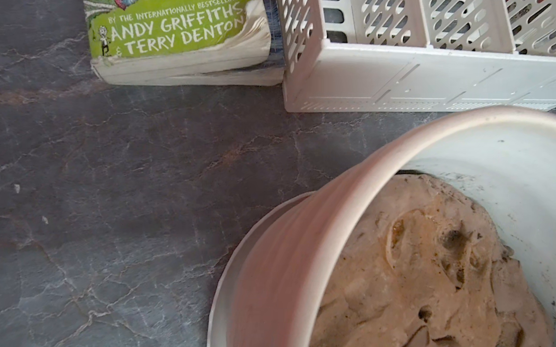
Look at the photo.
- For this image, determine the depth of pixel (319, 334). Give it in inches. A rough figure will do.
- Roughly 4 inches.
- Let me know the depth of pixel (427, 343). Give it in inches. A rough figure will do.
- Approximately 5 inches.
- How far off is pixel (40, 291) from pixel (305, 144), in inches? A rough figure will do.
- About 9 inches apart.
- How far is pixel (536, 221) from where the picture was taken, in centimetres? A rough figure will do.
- Pixel (536, 221) sits about 15 centimetres away.
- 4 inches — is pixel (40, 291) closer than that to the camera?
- No.
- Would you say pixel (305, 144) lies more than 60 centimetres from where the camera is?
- No.
